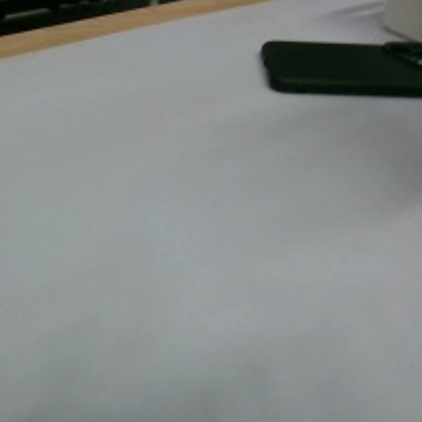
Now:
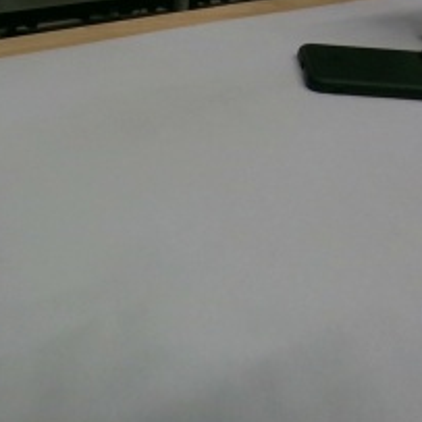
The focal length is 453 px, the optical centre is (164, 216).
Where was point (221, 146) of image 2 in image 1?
[185, 156]
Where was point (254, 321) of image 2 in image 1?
[219, 343]
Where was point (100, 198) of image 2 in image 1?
[63, 220]
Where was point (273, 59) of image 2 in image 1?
[237, 58]
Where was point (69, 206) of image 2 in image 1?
[31, 231]
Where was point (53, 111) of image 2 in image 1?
[13, 126]
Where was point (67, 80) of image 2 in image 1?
[28, 90]
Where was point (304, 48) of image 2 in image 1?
[267, 46]
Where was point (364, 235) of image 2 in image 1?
[328, 245]
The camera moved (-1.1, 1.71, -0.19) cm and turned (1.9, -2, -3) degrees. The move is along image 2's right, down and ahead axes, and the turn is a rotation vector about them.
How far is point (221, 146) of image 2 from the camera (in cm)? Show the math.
In image 1: (185, 156)
Lens distortion: small
Corrected for the turn = (185, 156) rotated by (-1.9, 2, 3) degrees = (203, 173)
Shift in y = 173 - 146 = 27 px
Pixels from centre = 173 - 216 = -43 px
Depth = (focal length * move down - pixels from centre * move ahead) / shift = (453 * 1.71 - (-43) * (-0.19)) / 27 = (774.63 - 8.17) / 27 = 766.46 / 27 = 28.4 cm
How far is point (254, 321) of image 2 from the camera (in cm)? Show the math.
In image 1: (219, 343)
Lens distortion: small
Corrected for the turn = (219, 343) rotated by (-1.9, 2, 3) degrees = (229, 363)
Shift in y = 363 - 321 = 42 px
Pixels from centre = 363 - 216 = 147 px
Depth = (focal length * move down - pixels from centre * move ahead) / shift = (453 * 1.71 - 147 * (-0.19)) / 42 = (774.63 - (-27.93)) / 42 = 802.56 / 42 = 19.1 cm
